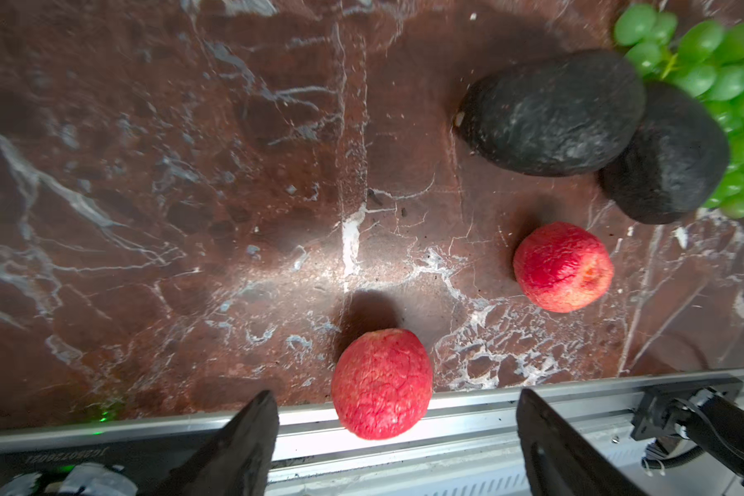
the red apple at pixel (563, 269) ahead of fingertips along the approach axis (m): 0.085
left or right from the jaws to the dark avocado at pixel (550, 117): right
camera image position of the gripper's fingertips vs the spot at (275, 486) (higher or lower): higher
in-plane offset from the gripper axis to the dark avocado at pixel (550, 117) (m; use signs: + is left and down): -0.071, -0.080
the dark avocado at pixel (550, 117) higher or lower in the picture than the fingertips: higher
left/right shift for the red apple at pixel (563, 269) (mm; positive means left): -104
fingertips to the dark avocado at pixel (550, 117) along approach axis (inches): 3.0
